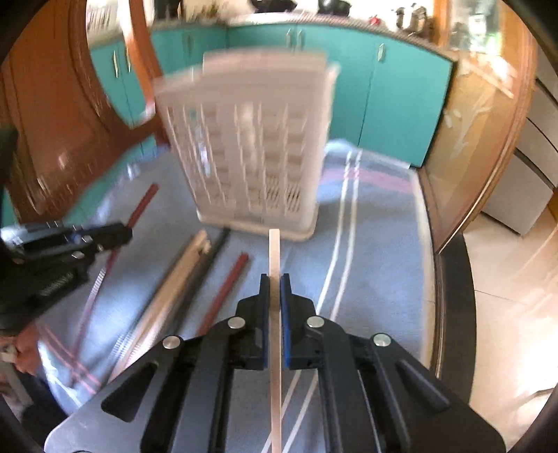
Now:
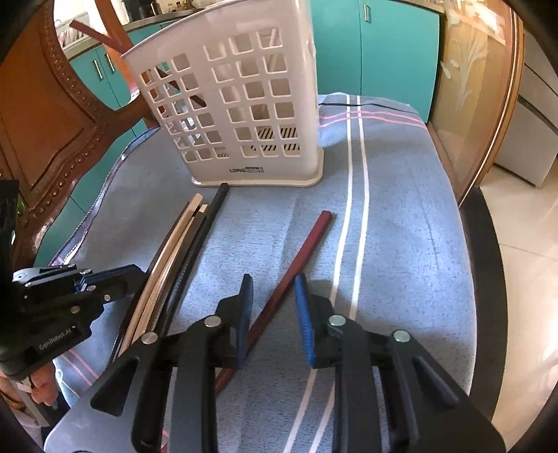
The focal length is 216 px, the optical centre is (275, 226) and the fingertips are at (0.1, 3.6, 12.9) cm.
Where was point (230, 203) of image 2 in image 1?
[230, 246]
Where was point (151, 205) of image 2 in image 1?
[155, 230]
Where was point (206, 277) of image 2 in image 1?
[206, 309]
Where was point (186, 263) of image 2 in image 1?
[186, 294]
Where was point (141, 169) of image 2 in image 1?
[148, 190]
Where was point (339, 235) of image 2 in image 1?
[321, 290]
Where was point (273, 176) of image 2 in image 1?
[271, 227]
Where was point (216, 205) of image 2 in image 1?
[218, 246]
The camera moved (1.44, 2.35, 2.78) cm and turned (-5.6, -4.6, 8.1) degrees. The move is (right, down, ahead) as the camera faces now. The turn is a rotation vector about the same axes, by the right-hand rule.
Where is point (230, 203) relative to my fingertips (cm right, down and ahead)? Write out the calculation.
In image 1: (230, 246)
Lens distortion: small
Corrected for the turn = (230, 246) rotated by (5.6, 4.6, -8.1) degrees = (250, 230)
Shift in y = 230 - 203 = 27 px
Pixels from centre = 230 - 226 = 4 px
Depth = (focal length * move down - pixels from centre * move ahead) / shift = (216 * 2.35 - 4 * 2.78) / 27 = (507.6 - 11.12) / 27 = 496.48 / 27 = 18.4 cm
Right of the camera ~ -4.0 cm
Down from the camera ~ -2.0 cm
From the fingertips = (right, down, depth) - fingertips = (-4.0, -2.0, 18.4) - (0.1, 3.6, 12.9) = (-4.1, -5.6, 5.5) cm
Between the fingers? no
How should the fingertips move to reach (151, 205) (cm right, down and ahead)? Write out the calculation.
In image 1: (155, 230)
Lens distortion: too large to triangulate
Estimated depth ~ 20.7 cm
Right of the camera ~ -13.6 cm
Down from the camera ~ -2.4 cm
From the fingertips = (right, down, depth) - fingertips = (-13.6, -2.4, 20.7) - (0.1, 3.6, 12.9) = (-13.7, -6.0, 7.8) cm
Between the fingers? no
